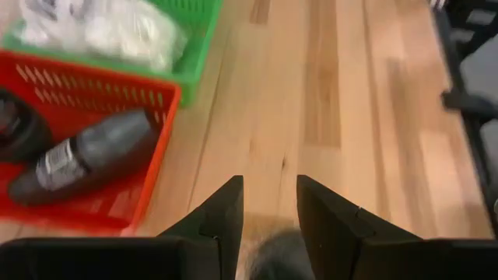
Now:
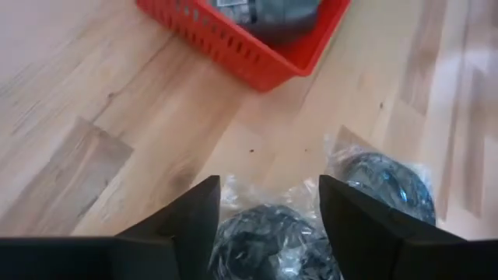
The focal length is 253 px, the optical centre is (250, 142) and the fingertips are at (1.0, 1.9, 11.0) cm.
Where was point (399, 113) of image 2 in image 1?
[308, 160]
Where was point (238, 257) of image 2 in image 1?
out of view
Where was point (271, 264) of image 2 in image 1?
out of view
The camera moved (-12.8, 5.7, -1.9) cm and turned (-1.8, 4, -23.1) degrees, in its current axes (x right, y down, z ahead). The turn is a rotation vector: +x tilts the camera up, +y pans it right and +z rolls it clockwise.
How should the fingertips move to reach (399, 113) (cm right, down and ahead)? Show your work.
Same point in image 1: (308, 160)
Lens distortion: small
Without the rotation = (308, 160) rotated by (1.8, -4, 23.1) degrees = (280, 170)
Parallax in x = 280 − 399 = -119 px
Pixels from centre = 280 − 250 = 30 px
Depth = (focal length × move right − pixels from centre × move ahead) ÷ parallax = (253 × (-12.8) − 30 × (-1.9)) ÷ (-119) = (-3238.4 − (-57)) ÷ (-119) = -3181.4 ÷ (-119) = 26.7 cm
Right of the camera ≈ 15.9 cm
Down from the camera ≈ -3.0 cm
Offset = (right, down, depth) − fingertips = (15.9, -3.0, 26.7) − (1.0, 1.9, 11.0) = (14.9, -4.9, 15.7) cm
Between the fingers? no
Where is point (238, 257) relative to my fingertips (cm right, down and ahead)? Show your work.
Same point in image 1: out of view, so can't triangulate
Estimated depth ≈ 14.2 cm
Right of the camera = (x − centre x) × depth ÷ focal length = (238 − 250) × 14.2 ÷ 253 = -0.7 cm
Down from the camera = (y − centre y) × depth ÷ focal length = (257 − 142) × 14.2 ÷ 253 = 6.5 cm
Offset = (right, down, depth) − fingertips = (-0.7, 6.5, 14.2) − (1.0, 1.9, 11.0) = (-1.7, 4.6, 3.2) cm
Between the fingers? no
